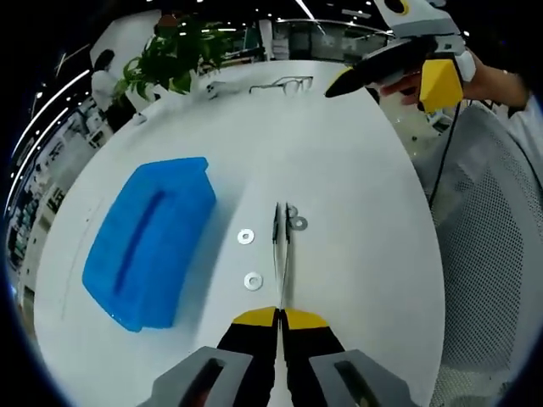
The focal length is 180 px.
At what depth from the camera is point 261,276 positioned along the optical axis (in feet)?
0.48

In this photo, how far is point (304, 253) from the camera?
6.15 inches

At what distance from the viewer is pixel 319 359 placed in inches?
2.06

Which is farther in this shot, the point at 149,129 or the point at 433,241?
the point at 149,129

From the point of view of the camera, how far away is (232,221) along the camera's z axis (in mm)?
180

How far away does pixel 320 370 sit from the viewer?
0.05m

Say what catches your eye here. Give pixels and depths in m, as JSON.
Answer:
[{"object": "tweezers", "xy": [288, 235], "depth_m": 0.165}]

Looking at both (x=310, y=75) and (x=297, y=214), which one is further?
(x=310, y=75)

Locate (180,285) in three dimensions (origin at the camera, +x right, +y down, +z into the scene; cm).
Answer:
(-9.3, 6.1, 13.8)

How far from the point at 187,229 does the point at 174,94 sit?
520mm

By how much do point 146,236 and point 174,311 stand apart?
104 mm

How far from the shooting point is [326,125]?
27.9cm

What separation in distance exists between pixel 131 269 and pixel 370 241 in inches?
10.36

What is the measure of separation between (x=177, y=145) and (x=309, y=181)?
26.9 cm

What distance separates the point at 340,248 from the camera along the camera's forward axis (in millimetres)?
156

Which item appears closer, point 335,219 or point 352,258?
point 352,258

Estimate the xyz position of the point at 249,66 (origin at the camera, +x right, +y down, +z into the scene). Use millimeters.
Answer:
(-215, -1004, 848)

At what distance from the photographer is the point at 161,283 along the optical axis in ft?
0.37
